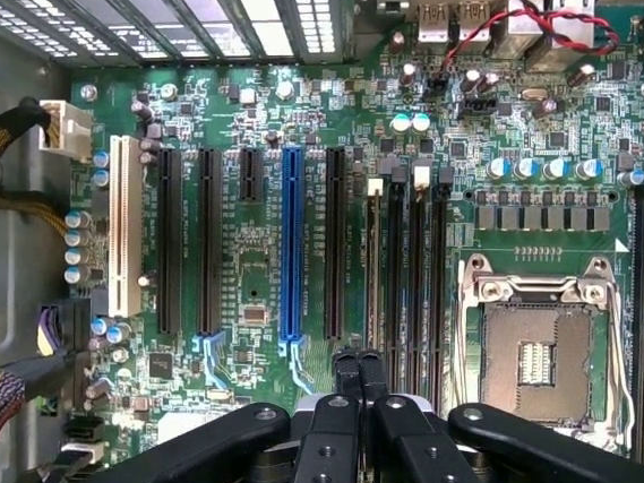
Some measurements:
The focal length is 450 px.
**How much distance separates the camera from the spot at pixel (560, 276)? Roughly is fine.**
206 millimeters

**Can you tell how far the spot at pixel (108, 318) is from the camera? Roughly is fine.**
220 millimeters

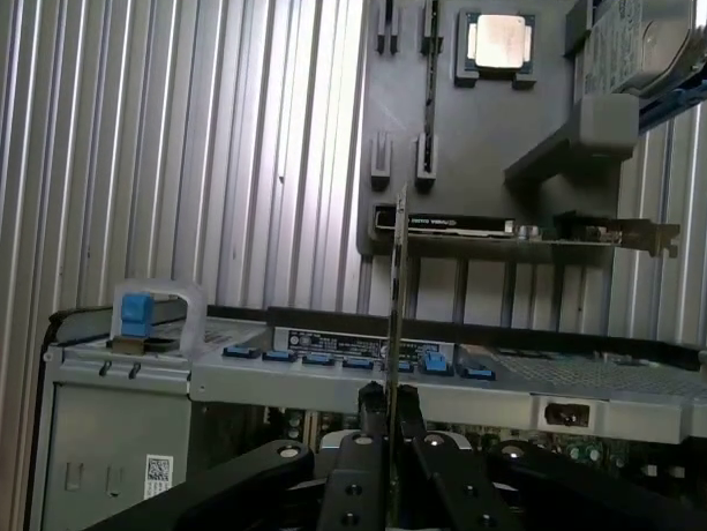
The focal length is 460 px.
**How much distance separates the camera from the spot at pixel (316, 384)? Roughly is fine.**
204 millimeters

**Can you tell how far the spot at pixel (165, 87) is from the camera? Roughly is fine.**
385 millimeters

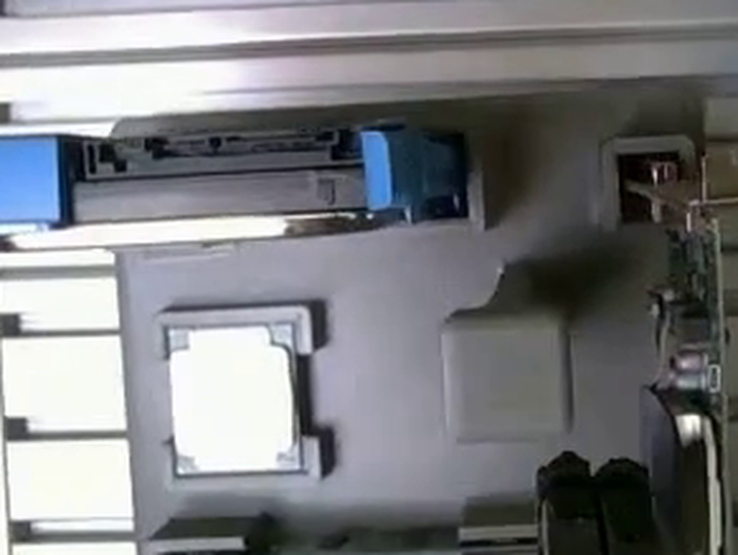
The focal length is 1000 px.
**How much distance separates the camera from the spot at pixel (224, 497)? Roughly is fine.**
383 millimeters

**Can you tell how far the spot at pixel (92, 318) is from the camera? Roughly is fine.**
399 millimeters

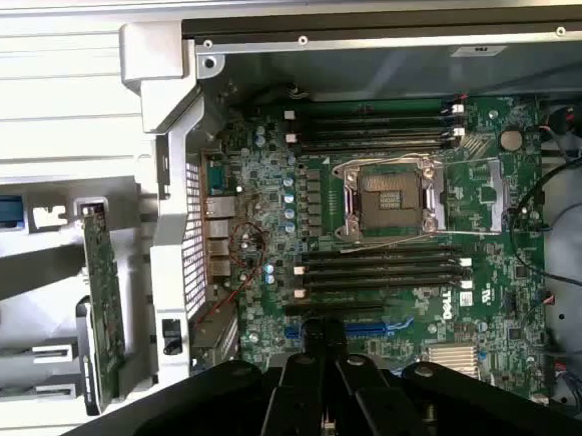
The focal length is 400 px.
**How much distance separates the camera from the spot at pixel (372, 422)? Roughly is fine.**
77 millimeters

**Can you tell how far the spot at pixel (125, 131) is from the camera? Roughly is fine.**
372 millimeters

